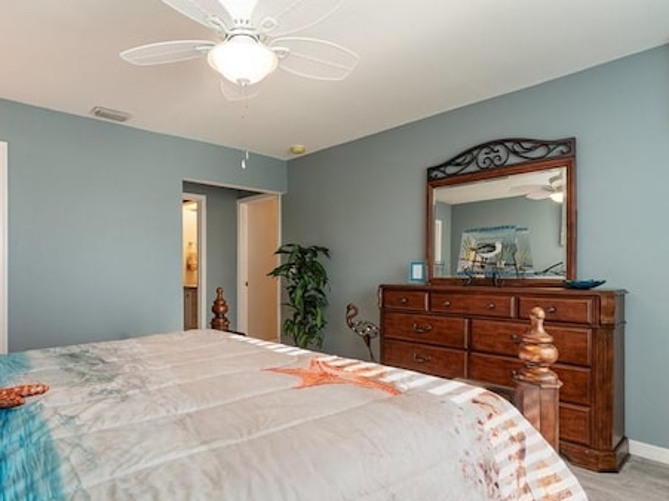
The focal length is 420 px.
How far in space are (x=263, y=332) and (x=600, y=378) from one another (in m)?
4.12

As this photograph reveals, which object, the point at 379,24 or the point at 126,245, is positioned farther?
the point at 126,245

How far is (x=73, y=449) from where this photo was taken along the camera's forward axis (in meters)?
0.79

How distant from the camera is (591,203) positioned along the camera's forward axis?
9.67 ft

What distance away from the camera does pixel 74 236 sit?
334cm

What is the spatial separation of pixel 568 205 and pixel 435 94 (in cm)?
125

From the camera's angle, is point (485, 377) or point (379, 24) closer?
point (379, 24)

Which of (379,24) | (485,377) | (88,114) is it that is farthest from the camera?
(88,114)

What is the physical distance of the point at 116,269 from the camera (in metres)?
3.59

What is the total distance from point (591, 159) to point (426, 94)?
1209mm

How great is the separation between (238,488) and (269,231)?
5.21 meters

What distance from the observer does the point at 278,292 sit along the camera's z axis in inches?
216

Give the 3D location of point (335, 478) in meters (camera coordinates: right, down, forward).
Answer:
(0.00, 0.44, 0.79)

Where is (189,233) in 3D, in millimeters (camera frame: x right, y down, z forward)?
(-2280, -258, 6293)

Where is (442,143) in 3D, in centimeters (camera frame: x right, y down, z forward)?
(90, -91, 372)

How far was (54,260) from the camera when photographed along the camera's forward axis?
3220 millimetres

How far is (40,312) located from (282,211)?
9.30 feet

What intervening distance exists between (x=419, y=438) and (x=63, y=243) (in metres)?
3.40

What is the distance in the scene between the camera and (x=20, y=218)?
307cm

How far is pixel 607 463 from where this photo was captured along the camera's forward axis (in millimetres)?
2459

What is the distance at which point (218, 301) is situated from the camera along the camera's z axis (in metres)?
2.76

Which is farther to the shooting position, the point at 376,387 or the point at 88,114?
the point at 88,114

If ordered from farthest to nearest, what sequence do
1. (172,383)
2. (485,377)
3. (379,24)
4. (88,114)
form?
(88,114) > (485,377) > (379,24) > (172,383)
